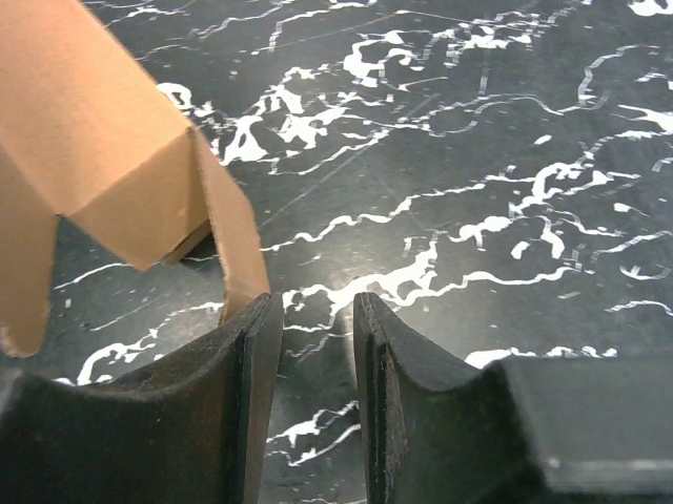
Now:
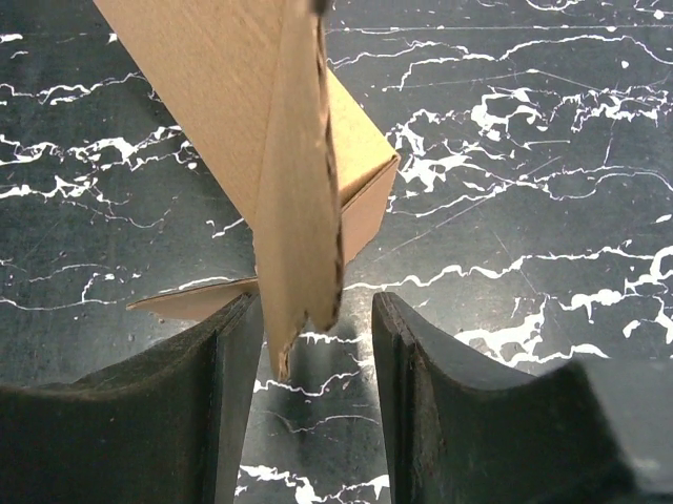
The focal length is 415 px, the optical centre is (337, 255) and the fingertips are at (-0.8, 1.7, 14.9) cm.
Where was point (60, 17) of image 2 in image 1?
out of view
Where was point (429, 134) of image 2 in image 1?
[305, 91]
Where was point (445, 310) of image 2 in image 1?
[338, 261]
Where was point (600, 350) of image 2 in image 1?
[492, 274]
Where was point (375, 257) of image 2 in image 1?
[264, 220]
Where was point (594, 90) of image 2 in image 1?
[465, 23]
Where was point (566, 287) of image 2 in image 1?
[454, 220]
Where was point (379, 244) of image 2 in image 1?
[266, 207]
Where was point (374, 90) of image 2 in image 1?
[245, 55]
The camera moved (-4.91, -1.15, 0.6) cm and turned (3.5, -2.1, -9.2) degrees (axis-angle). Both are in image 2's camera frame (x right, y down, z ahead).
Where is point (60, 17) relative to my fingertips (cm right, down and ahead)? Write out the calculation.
Match in image 1: out of view, so can't triangulate
Depth by eye ~ 24.6 cm
Right of the camera ~ -16.6 cm
Down from the camera ~ -14.4 cm
From the fingertips = (right, down, depth) - fingertips = (-16.6, -14.4, 24.6) - (-0.8, 1.7, 14.9) = (-15.8, -16.1, 9.7) cm
If I closed now, would that point be between the fingertips? no
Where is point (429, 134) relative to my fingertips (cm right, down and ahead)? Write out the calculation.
Match in image 1: (305, 91)
Lens distortion: small
With the camera's turn undone = (305, 91) rotated by (-3.5, 2.1, 9.2) degrees = (345, 118)
Disparity in x = 345 - 429 = -84 px
Pixels from centre = 345 - 337 = 8 px
Depth = (focal length * move right - pixels from centre * move ahead) / disparity = (415 * (-4.91) - 8 * 0.6) / (-84) = (-2037.65 - 4.8) / (-84) = -2042.45 / (-84) = 24.3 cm
Right of the camera = (x - centre x) * depth / focal length = (429 - 337) * 24.3 / 415 = 5.4 cm
Down from the camera = (y - centre y) * depth / focal length = (134 - 255) * 24.3 / 415 = -7.1 cm
From the fingertips = (right, down, depth) - fingertips = (5.4, -7.1, 24.3) - (-0.8, 1.7, 14.9) = (6.2, -8.8, 9.4) cm
If I closed now, would that point be between the fingertips? no
